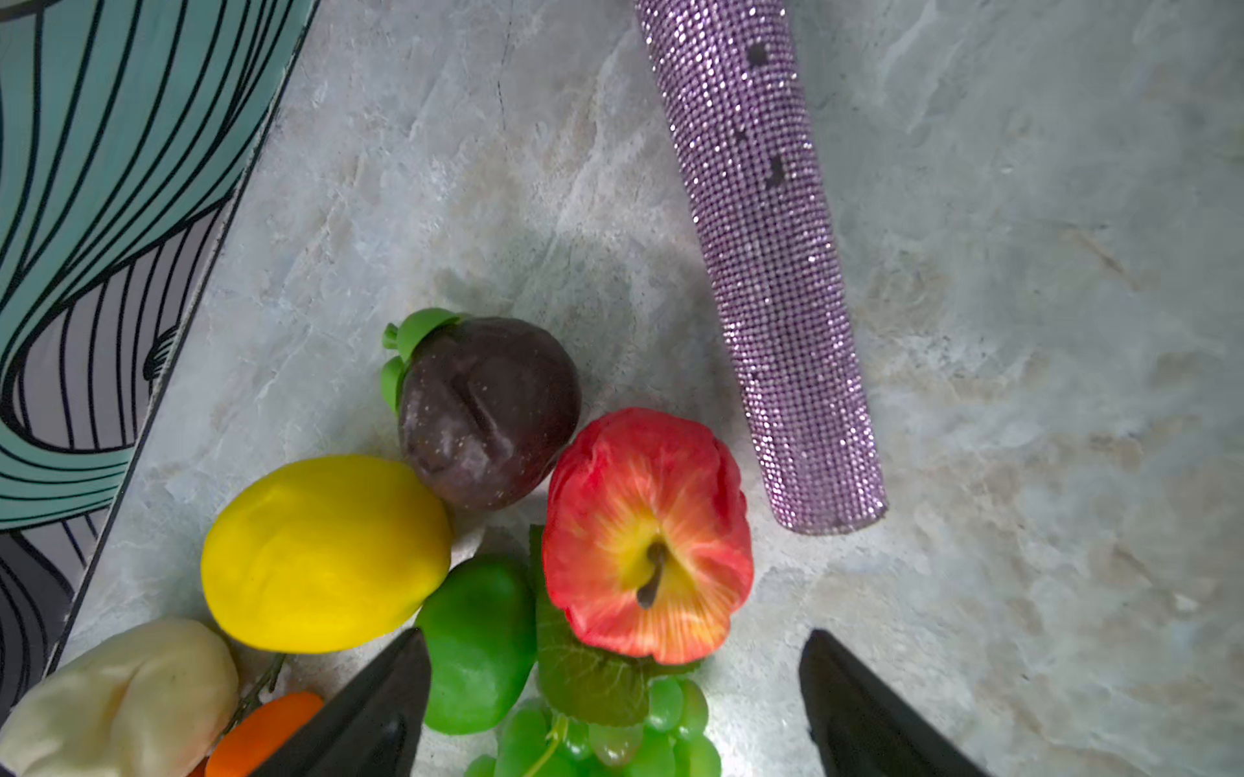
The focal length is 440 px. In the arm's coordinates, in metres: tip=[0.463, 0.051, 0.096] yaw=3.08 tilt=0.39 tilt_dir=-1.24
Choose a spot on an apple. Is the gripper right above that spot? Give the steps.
Apple: pixel (646, 538)
Going straight down, the gripper lands at: (621, 594)
Offset right in the picture ≈ 0.007 m
Offset up in the picture ≈ 0.013 m
Picture right, in the arm's axes = (cos(yaw), sin(yaw)) = (cos(3.08), sin(3.08)) = (-0.998, 0.062)
Picture up, in the arm's axes = (-sin(yaw), cos(yaw)) = (-0.062, -0.998)
Move = offset right × picture right + offset up × picture up = 0.007 × (-0.998, 0.062) + 0.013 × (-0.062, -0.998) = (-0.008, -0.013) m
New position = tip + move = (0.463, 0.051) + (-0.008, -0.013) = (0.455, 0.038) m
Distance to move = √((-0.008)² + (-0.013)²) = 0.015 m
Lined up (within 0.02 m)? 0.015 < 0.02, so yes
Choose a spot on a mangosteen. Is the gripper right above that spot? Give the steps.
Mangosteen: pixel (488, 410)
Going straight down, the gripper lands at: (621, 594)
Offset right in the picture ≈ -0.040 m
Offset up in the picture ≈ 0.044 m
Picture right, in the arm's axes = (cos(yaw), sin(yaw)) = (cos(3.08), sin(3.08)) = (-0.998, 0.062)
Picture up, in the arm's axes = (-sin(yaw), cos(yaw)) = (-0.062, -0.998)
Move = offset right × picture right + offset up × picture up = -0.040 × (-0.998, 0.062) + 0.044 × (-0.062, -0.998) = (0.037, -0.046) m
New position = tip + move = (0.463, 0.051) + (0.037, -0.046) = (0.500, 0.005) m
Distance to move = √(0.037² + (-0.046)²) = 0.059 m
Lined up (within 0.02 m)? 0.059 ≥ 0.02, so no
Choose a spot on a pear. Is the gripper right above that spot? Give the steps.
Pear: pixel (128, 693)
Going straight down, the gripper lands at: (621, 594)
Offset right in the picture ≈ -0.199 m
Offset up in the picture ≈ -0.066 m
Picture right, in the arm's axes = (cos(yaw), sin(yaw)) = (cos(3.08), sin(3.08)) = (-0.998, 0.062)
Picture up, in the arm's axes = (-sin(yaw), cos(yaw)) = (-0.062, -0.998)
Move = offset right × picture right + offset up × picture up = -0.199 × (-0.998, 0.062) + (-0.066) × (-0.062, -0.998) = (0.203, 0.054) m
New position = tip + move = (0.463, 0.051) + (0.203, 0.054) = (0.666, 0.105) m
Distance to move = √(0.203² + 0.054²) = 0.210 m
Lined up (within 0.02 m)? 0.210 ≥ 0.02, so no
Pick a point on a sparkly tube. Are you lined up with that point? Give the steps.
Sparkly tube: pixel (766, 269)
Going straight down, the gripper lands at: (621, 594)
Offset right in the picture ≈ 0.040 m
Offset up in the picture ≈ 0.082 m
Picture right, in the arm's axes = (cos(yaw), sin(yaw)) = (cos(3.08), sin(3.08)) = (-0.998, 0.062)
Picture up, in the arm's axes = (-sin(yaw), cos(yaw)) = (-0.062, -0.998)
Move = offset right × picture right + offset up × picture up = 0.040 × (-0.998, 0.062) + 0.082 × (-0.062, -0.998) = (-0.045, -0.079) m
New position = tip + move = (0.463, 0.051) + (-0.045, -0.079) = (0.418, -0.028) m
Distance to move = √((-0.045)² + (-0.079)²) = 0.091 m
Lined up (within 0.02 m)? 0.091 ≥ 0.02, so no
